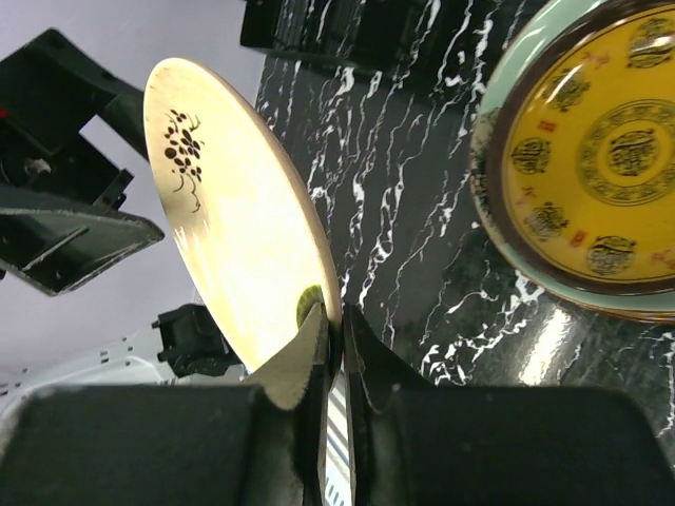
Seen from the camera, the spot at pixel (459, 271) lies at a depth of three hundred fifty-five millimetres.
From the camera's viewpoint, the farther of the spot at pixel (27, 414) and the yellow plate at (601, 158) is the yellow plate at (601, 158).
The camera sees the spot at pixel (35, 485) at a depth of twenty-nine millimetres.
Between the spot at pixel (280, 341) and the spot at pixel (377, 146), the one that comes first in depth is the spot at pixel (280, 341).
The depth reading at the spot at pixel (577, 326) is two hundred seventy-eight millimetres.
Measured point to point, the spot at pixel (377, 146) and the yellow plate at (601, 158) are two hundred fifty-one millimetres apart.
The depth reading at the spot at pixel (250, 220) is one hundred eighty-eight millimetres.
